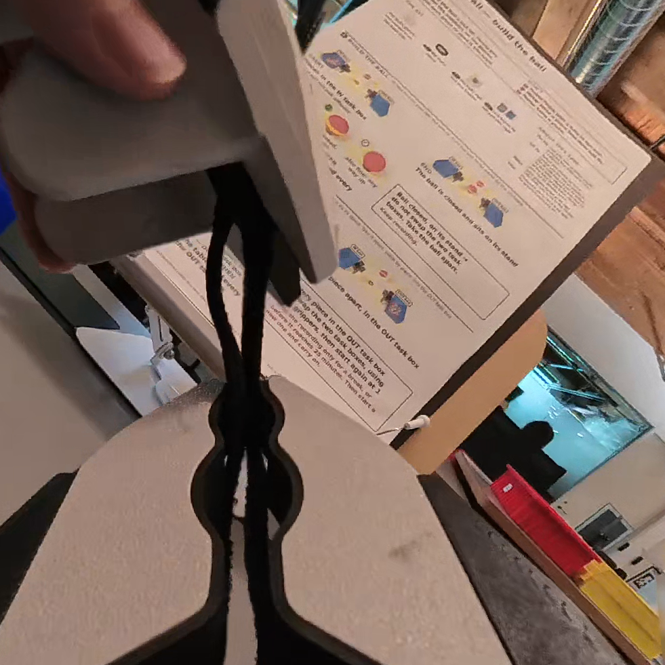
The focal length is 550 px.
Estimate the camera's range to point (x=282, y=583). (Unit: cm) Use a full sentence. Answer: Measured from the camera, point (x=282, y=583) is 7.0 centimeters away.
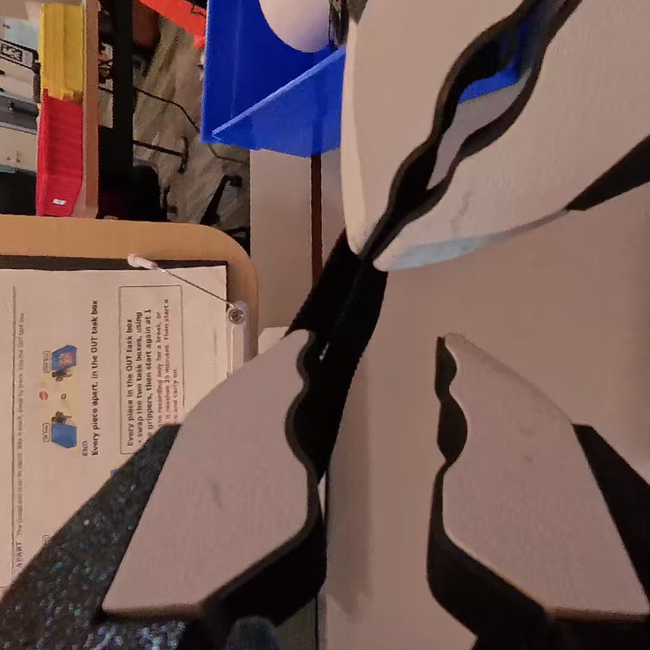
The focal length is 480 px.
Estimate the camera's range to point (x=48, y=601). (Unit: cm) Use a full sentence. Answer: Measured from the camera, point (x=48, y=601) is 6.3 centimeters away.
